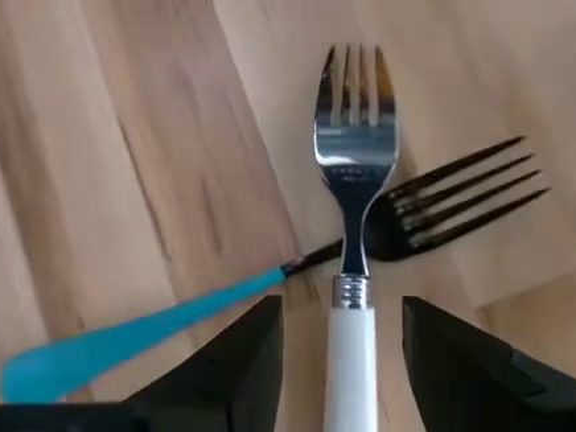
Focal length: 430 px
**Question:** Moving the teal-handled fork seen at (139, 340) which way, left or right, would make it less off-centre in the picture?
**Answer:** right

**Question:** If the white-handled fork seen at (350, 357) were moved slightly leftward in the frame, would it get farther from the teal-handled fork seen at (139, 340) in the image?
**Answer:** no

